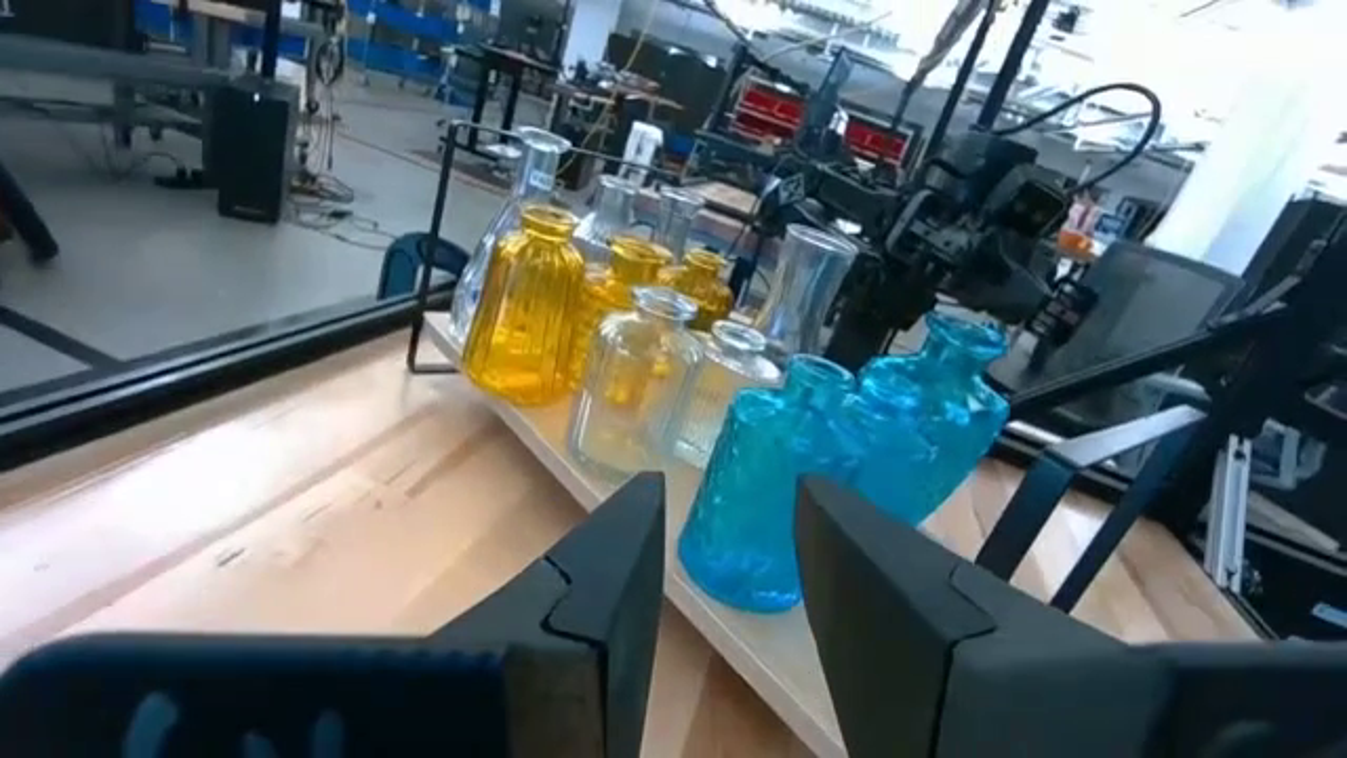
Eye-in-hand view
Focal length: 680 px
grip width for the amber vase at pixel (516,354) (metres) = 0.05
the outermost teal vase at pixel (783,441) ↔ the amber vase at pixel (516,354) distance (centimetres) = 18
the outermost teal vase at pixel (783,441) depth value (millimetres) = 287
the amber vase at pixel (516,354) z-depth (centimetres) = 40
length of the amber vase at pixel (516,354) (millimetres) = 115
